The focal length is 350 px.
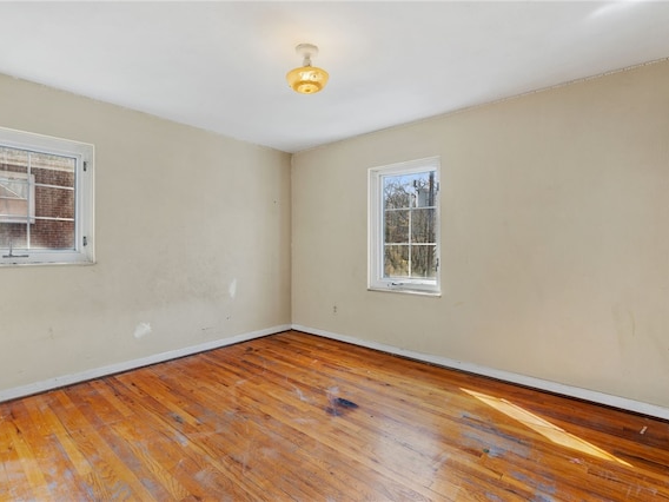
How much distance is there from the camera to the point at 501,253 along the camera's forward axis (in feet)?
10.3

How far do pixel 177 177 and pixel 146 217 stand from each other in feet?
1.76

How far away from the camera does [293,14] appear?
6.31 ft

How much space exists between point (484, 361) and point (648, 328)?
1.17 metres

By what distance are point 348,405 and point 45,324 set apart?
2.51m

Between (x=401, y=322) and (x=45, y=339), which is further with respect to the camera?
(x=401, y=322)

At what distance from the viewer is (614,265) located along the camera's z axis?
263 centimetres

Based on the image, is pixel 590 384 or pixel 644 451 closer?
pixel 644 451

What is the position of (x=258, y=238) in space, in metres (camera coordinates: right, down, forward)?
(-0.98, -0.16, 4.39)

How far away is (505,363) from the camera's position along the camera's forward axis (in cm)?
309

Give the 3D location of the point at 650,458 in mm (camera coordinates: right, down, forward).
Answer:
(1739, 1148, 1993)

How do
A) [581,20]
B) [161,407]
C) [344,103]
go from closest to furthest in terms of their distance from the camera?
[581,20]
[161,407]
[344,103]

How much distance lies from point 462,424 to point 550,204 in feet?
6.08

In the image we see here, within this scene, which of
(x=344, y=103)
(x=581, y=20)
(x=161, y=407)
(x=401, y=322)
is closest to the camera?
(x=581, y=20)

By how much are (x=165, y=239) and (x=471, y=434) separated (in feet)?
10.3

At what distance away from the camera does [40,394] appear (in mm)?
2625

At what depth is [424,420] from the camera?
2.37 meters

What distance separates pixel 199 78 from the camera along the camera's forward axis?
2621mm

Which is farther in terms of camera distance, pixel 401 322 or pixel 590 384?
pixel 401 322

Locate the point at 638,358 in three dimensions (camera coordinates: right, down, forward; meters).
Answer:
(2.14, 0.76, 2.55)

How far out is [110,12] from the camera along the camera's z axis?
185 cm

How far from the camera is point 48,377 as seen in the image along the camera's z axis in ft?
8.87

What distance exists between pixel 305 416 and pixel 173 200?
2484 mm
